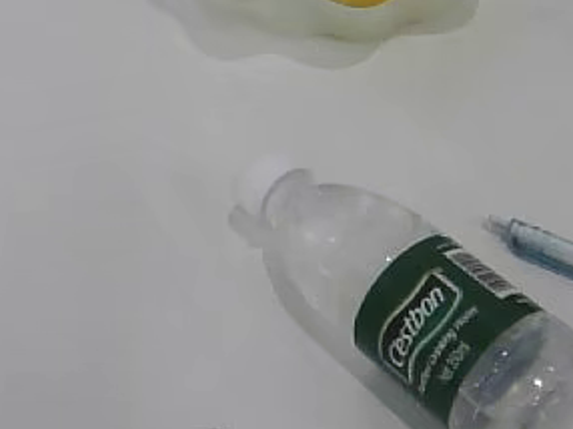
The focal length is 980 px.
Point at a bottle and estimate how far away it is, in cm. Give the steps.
Position in the image: (493, 367)
Edge pixels: (359, 348), (459, 247)
Apparent size = sqrt((459 - 359)^2 + (348 - 247)^2) = 142 px
Real size: about 5.6 cm
Distance from the camera = focal length * real size / apparent size = 980 * 5.6 / 142 = 38.6 cm
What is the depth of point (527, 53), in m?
0.545
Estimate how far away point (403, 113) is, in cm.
51.6
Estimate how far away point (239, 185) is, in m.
0.468
